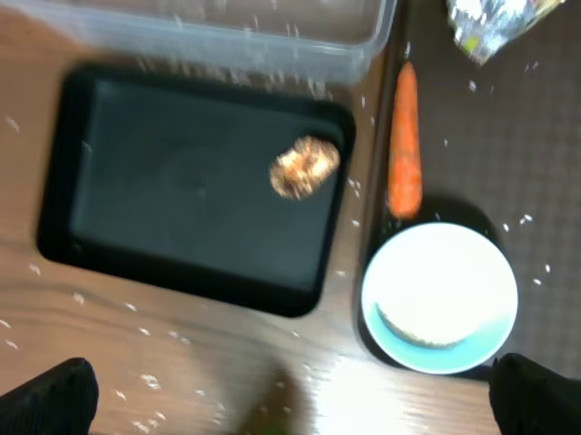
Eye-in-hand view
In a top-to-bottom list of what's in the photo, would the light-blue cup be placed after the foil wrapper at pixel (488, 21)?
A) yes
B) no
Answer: A) yes
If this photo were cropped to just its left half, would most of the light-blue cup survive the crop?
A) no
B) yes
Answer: A) no
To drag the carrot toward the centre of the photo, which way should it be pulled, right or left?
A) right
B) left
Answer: B) left
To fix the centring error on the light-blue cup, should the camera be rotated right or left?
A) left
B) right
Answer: B) right
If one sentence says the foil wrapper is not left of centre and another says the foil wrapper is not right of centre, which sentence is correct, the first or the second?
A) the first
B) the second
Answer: A) the first
